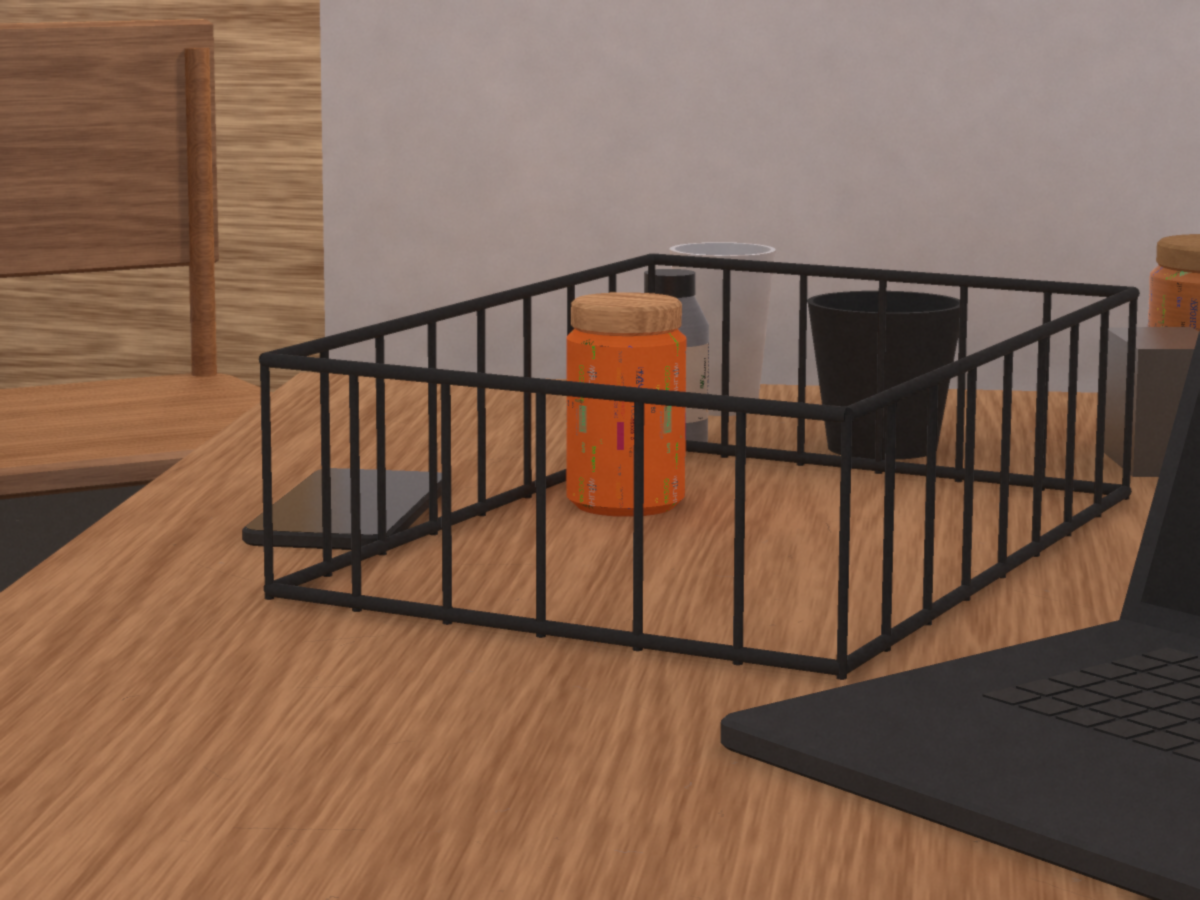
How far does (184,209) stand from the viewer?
3132 millimetres

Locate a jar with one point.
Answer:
(604,429)

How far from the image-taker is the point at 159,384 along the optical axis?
3.115 metres

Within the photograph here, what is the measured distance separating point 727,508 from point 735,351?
0.866 ft

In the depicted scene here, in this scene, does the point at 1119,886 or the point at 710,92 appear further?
the point at 710,92

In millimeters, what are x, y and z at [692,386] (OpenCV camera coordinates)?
(54, -37, 1661)

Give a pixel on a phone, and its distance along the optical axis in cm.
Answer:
(306, 509), 146.5 cm

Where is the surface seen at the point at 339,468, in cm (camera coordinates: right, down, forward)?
(-14.3, 1.0, 156.6)

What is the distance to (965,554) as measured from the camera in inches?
51.68

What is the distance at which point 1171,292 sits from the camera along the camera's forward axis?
5.458 ft

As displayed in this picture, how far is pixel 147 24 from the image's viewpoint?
307.7 cm

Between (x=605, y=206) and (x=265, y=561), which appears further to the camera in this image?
(x=605, y=206)

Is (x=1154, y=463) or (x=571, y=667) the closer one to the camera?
(x=571, y=667)

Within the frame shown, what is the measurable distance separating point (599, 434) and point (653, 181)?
546 millimetres

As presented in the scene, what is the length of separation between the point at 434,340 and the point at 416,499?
0.339ft

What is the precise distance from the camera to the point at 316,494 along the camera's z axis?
1.500 m

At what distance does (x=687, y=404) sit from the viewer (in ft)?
3.927

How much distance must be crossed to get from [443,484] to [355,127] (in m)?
0.795

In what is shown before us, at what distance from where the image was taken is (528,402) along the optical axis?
152.1 centimetres
